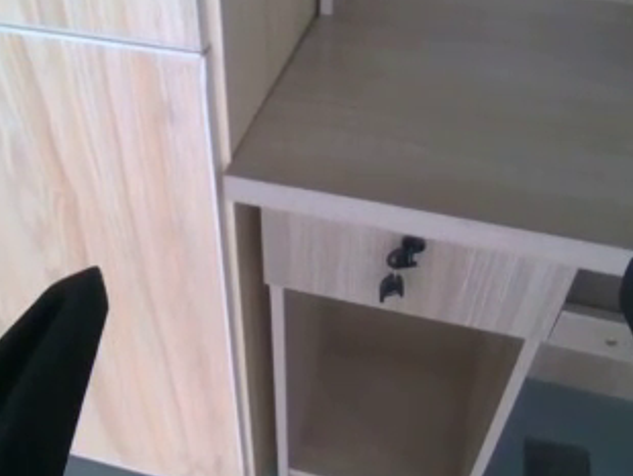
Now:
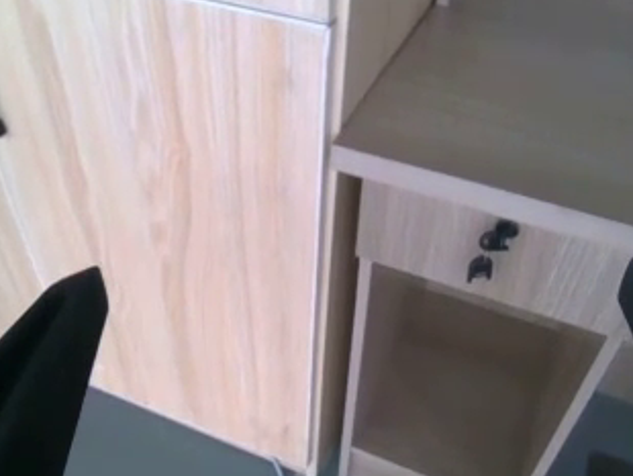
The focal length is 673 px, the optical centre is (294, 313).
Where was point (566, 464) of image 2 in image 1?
[503, 454]
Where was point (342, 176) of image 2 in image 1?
[239, 206]
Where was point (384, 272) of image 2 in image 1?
[296, 296]
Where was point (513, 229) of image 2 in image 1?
[420, 245]
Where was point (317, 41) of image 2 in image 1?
[193, 71]
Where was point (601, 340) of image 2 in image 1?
[519, 343]
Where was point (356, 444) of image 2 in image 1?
[293, 466]
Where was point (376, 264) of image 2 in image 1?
[287, 290]
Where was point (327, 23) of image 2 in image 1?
[201, 51]
